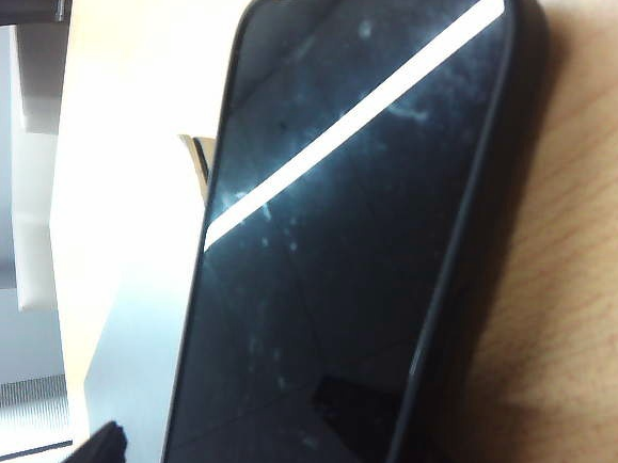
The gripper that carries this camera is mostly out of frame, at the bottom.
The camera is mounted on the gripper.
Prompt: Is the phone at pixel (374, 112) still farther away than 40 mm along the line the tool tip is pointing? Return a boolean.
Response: false

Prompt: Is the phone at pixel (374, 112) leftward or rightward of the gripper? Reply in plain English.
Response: From the hand's current position, the phone at pixel (374, 112) is to the right.

